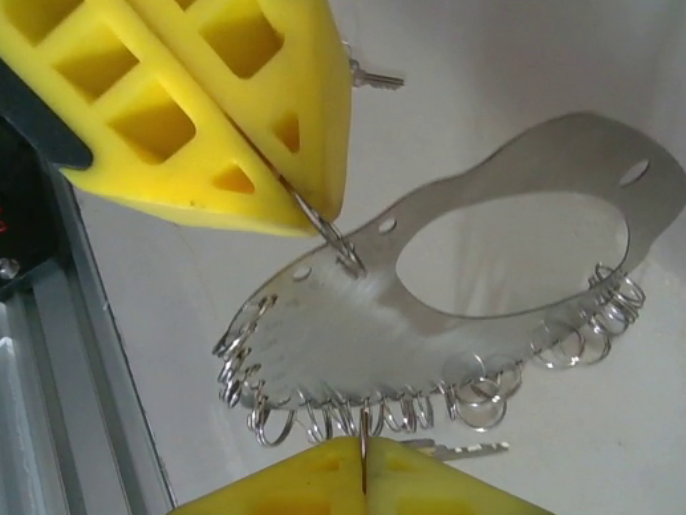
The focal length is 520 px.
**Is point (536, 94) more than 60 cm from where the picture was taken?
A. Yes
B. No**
B

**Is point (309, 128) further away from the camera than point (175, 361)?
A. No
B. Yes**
A

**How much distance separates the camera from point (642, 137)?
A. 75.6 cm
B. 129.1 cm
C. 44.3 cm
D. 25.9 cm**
D

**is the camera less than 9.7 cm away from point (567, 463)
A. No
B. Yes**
A

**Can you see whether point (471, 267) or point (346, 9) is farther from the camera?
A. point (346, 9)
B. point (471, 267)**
A

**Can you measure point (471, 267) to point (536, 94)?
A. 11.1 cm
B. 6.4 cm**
A

